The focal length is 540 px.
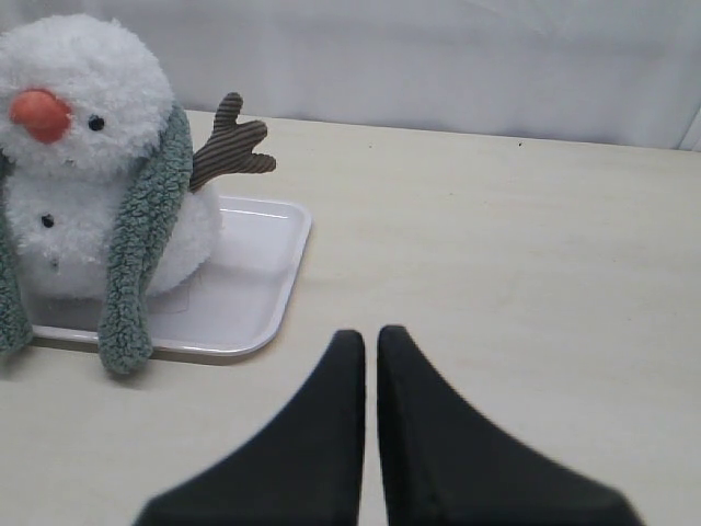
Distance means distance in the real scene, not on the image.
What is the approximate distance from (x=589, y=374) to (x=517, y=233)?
6.68 inches

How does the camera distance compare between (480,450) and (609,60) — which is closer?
(480,450)

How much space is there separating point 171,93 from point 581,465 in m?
0.33

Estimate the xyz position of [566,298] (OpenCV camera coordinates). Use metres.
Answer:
(0.172, 0.044, 0.429)

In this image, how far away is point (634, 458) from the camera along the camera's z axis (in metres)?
0.31

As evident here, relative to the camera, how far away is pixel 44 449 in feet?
0.97

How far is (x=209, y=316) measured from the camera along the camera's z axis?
38.6 cm

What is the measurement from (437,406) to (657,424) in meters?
0.32

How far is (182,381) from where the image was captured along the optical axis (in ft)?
1.11

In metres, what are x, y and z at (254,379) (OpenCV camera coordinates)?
(-0.060, 0.087, 0.342)

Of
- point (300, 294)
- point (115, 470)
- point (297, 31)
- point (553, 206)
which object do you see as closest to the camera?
point (115, 470)

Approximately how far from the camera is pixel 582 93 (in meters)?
0.67

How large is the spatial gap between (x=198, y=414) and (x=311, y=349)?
8.4 centimetres

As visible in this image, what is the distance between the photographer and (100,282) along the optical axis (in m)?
0.34

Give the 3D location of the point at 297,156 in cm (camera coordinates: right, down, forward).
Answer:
(-5.9, -9.8, 61.2)

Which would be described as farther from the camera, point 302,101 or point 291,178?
point 302,101

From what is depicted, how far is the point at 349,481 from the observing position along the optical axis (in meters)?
0.06

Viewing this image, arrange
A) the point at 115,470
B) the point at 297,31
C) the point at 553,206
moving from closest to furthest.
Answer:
the point at 115,470, the point at 553,206, the point at 297,31

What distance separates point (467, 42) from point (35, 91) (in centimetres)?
49.0

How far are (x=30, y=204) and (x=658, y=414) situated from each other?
0.41 metres

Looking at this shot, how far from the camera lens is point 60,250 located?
0.33 metres

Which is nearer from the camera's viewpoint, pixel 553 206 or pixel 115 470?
pixel 115 470

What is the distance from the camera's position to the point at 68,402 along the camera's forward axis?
1.053ft
